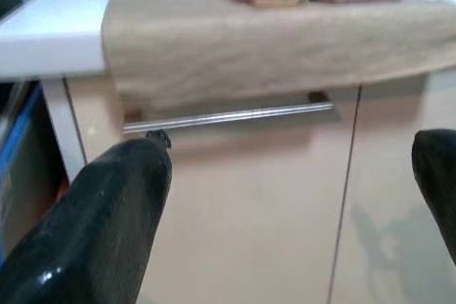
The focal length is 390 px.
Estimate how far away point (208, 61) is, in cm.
32.9
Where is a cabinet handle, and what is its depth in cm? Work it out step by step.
Position in the image: (319, 101)
Opposite edges: (124, 126), (328, 101)
Size in the image = sqrt((328 - 124)^2 + (126 - 101)^2) = 206 px
Real size ≈ 20.0 cm
Depth = focal length * real size / size in the image = 390 * 20.0 / 206 = 37.9 cm
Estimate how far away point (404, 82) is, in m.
0.421
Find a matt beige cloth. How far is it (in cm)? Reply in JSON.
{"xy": [184, 45], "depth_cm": 32.2}
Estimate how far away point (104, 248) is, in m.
0.061
